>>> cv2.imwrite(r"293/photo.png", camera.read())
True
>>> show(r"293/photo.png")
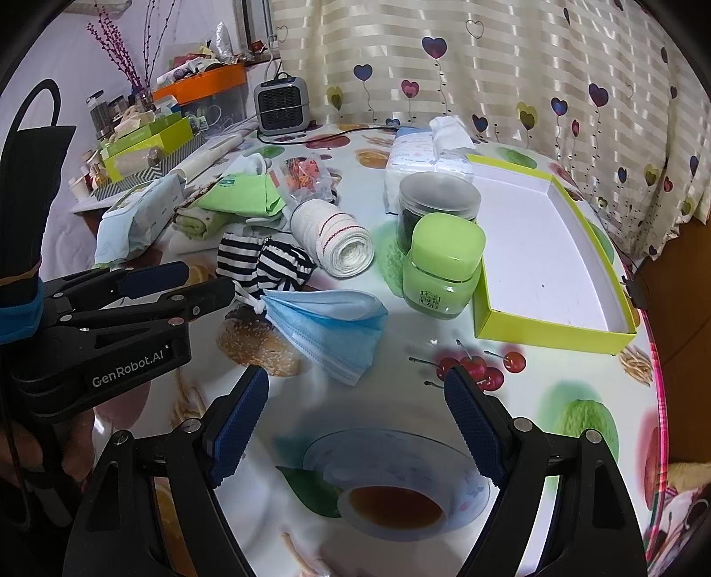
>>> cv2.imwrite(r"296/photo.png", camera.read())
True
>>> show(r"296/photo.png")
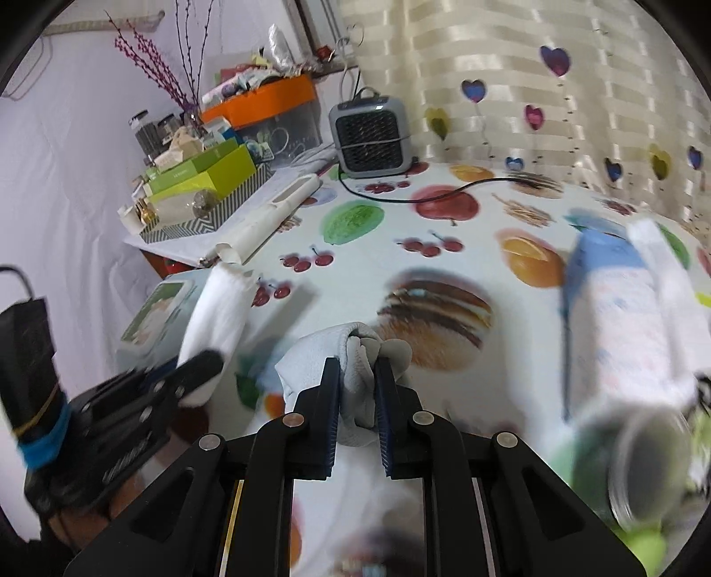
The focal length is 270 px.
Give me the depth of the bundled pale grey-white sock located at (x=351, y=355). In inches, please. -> approximately 5 inches
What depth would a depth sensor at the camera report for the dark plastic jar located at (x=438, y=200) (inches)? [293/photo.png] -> approximately 8 inches
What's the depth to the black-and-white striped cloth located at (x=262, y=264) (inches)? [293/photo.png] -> approximately 8 inches
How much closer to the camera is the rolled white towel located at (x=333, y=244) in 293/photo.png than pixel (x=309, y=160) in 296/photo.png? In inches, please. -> 16 inches
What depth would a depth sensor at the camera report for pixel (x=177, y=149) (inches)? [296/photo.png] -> approximately 17 inches
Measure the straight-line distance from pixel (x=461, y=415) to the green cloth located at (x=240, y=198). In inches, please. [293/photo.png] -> approximately 10 inches
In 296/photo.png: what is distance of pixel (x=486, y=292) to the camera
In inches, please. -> approximately 8 inches
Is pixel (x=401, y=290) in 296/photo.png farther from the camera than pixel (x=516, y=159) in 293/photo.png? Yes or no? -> no
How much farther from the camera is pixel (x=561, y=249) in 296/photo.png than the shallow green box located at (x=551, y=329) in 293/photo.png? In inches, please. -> 3 inches
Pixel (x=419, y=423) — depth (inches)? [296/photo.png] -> approximately 3 inches
